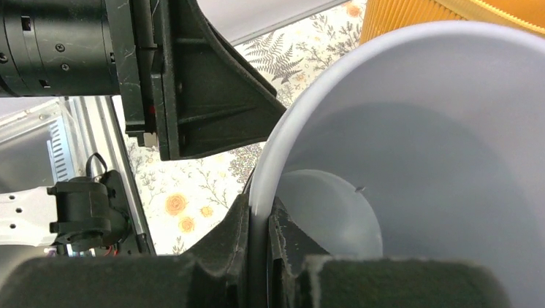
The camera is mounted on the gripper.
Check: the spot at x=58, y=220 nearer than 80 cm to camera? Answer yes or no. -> Yes.
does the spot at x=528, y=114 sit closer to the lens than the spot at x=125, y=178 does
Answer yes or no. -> Yes.
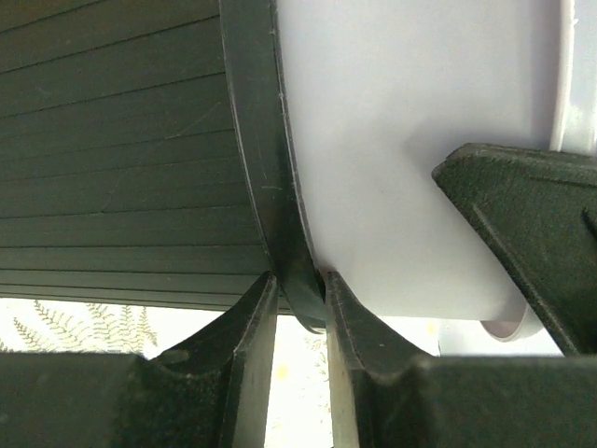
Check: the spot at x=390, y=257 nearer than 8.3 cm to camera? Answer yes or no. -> No.
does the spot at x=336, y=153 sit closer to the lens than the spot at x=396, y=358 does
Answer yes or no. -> No.
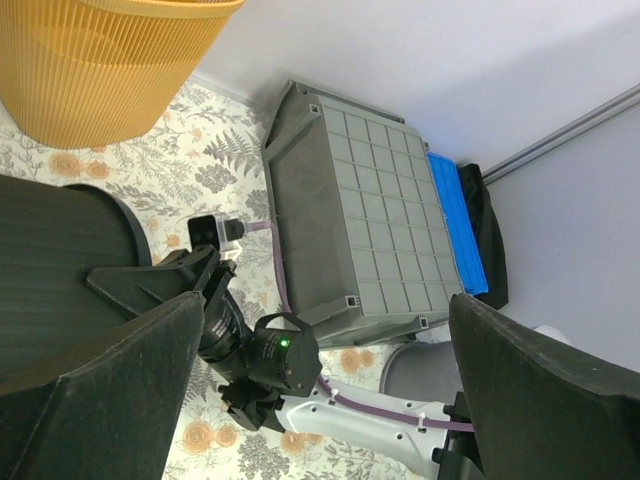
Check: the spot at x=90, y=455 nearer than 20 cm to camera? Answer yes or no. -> Yes.
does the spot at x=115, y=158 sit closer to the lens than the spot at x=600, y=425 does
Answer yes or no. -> No.
